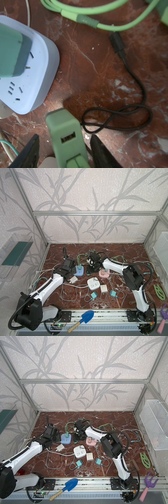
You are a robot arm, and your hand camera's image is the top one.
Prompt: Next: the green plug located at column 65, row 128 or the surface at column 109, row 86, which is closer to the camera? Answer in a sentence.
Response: Weighing the green plug located at column 65, row 128 against the surface at column 109, row 86 for camera distance, the nearer is the green plug located at column 65, row 128.

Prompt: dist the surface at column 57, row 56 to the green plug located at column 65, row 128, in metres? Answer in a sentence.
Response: The real-world distance between the surface at column 57, row 56 and the green plug located at column 65, row 128 is approximately 0.074 metres.

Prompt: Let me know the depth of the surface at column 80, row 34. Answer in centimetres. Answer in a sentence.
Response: The range from the camera to the surface at column 80, row 34 is 10.9 centimetres.

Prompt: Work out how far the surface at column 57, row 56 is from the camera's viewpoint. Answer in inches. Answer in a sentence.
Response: In camera coordinates, the surface at column 57, row 56 has a depth of 4.3 inches.

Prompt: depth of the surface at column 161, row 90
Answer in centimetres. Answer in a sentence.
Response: The camera is separated from the surface at column 161, row 90 by 10.2 centimetres.

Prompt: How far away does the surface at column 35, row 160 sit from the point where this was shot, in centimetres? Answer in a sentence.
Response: From the viewpoint of this photo, the surface at column 35, row 160 is 7.5 centimetres away.

